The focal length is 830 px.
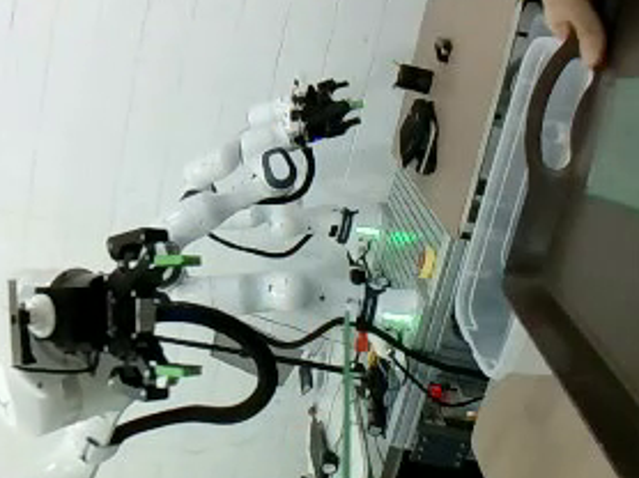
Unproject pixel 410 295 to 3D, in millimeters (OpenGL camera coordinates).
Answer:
(227, -139, -2050)

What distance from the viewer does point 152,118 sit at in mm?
3243

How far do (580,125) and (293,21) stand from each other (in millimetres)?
2721

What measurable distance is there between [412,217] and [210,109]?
3.991ft

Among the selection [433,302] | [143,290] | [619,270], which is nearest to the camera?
[619,270]

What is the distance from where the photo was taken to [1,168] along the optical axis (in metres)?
3.276

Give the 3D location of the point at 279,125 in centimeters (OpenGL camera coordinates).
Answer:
(-10.3, 29.5, -211.5)

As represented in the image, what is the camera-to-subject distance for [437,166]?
214.8 centimetres

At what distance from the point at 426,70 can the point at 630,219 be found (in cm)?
210.4

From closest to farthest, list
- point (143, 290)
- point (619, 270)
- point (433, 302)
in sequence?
point (619, 270) → point (143, 290) → point (433, 302)

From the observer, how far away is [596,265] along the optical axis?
498 mm

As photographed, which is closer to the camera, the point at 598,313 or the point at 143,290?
the point at 598,313

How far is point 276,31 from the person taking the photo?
3.161 m

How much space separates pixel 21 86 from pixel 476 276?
274.9 cm

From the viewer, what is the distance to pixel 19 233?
3.366m

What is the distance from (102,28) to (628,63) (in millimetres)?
2914

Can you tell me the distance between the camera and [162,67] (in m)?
3.186

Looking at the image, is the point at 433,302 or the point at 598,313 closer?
the point at 598,313

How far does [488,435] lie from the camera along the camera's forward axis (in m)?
1.007

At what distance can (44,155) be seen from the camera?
3.270 m

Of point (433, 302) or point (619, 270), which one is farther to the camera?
point (433, 302)

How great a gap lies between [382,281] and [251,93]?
1.094 m

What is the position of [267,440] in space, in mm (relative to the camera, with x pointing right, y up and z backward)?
(-242, -927, -3725)
